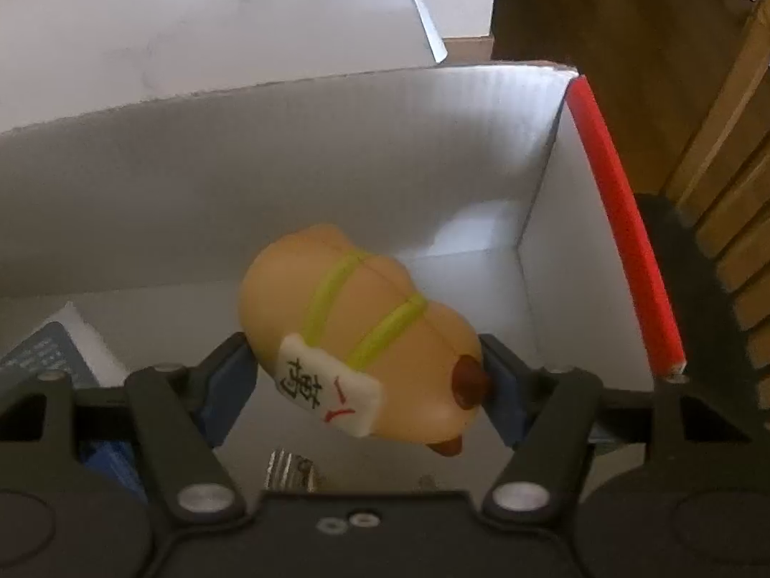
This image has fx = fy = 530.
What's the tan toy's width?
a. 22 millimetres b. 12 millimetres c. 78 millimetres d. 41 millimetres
d. 41 millimetres

